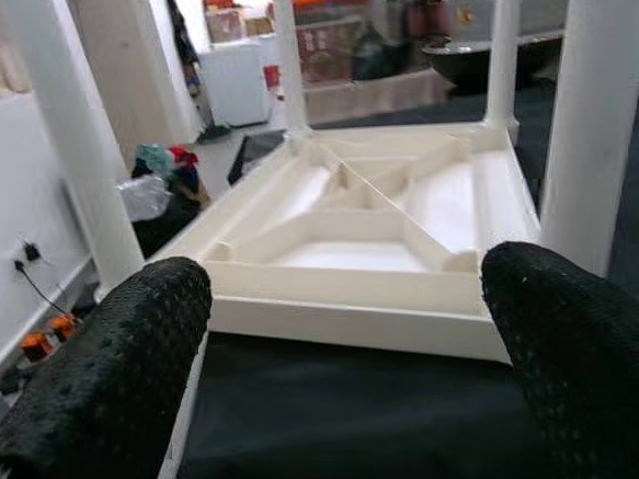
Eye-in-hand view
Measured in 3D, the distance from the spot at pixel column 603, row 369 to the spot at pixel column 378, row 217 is 36.8 centimetres.
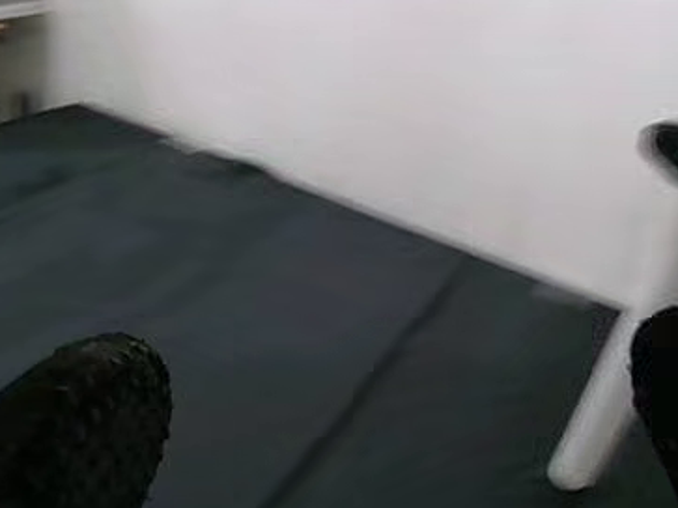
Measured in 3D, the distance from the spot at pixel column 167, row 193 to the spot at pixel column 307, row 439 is 40.2 centimetres.
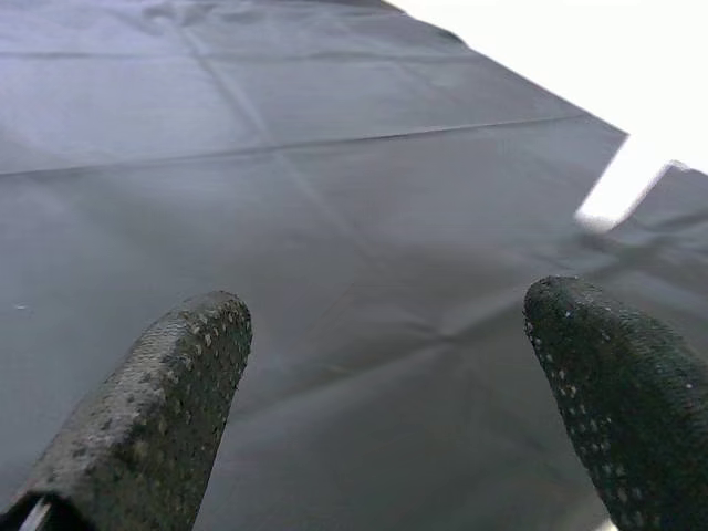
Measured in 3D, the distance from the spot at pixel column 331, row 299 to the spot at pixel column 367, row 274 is 3.1 centimetres.
